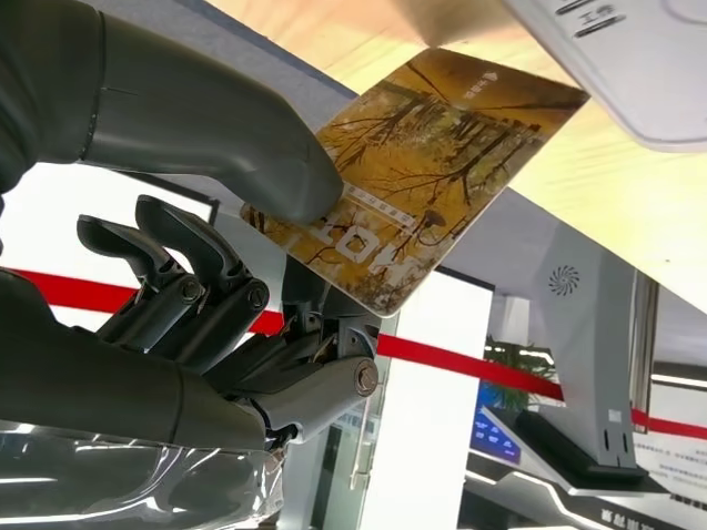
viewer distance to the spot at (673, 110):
12 cm
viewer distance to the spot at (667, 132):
13 cm
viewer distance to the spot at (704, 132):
13 cm
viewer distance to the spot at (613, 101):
12 cm
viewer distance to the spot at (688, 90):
11 cm
